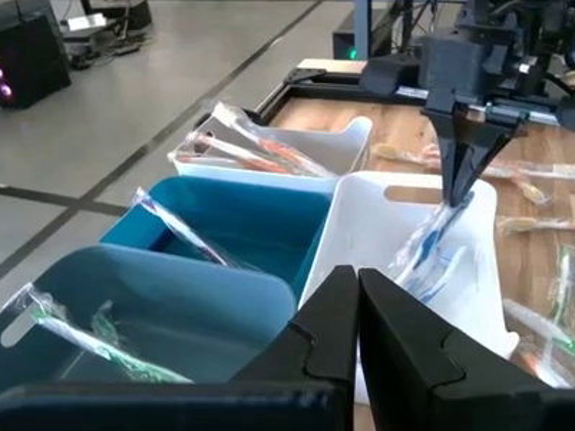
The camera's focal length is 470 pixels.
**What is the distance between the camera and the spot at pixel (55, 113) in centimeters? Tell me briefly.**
About 298 cm from the camera.

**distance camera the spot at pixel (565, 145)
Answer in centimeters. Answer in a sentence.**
I'd estimate 58 cm.

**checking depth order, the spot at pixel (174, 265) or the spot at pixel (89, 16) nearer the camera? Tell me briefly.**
Going with the spot at pixel (174, 265).

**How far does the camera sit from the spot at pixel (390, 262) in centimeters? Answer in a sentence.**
It's about 44 cm away.

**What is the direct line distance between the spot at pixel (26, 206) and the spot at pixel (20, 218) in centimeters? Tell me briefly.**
Roughly 9 cm.

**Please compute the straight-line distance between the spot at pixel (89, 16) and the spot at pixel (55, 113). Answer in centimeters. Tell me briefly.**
About 143 cm.

